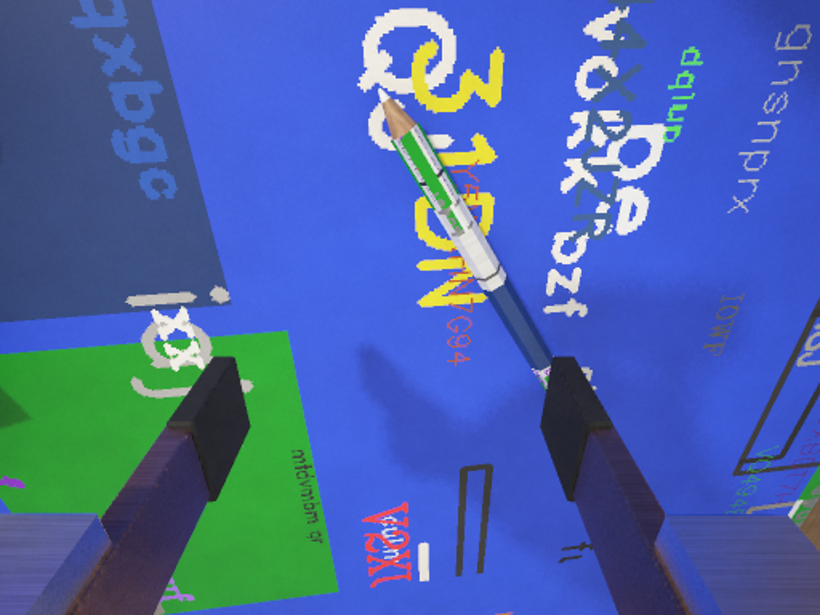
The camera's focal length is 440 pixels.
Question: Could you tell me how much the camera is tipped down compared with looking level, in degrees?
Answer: 60°

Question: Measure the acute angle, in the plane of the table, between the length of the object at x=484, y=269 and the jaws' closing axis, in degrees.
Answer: 58°

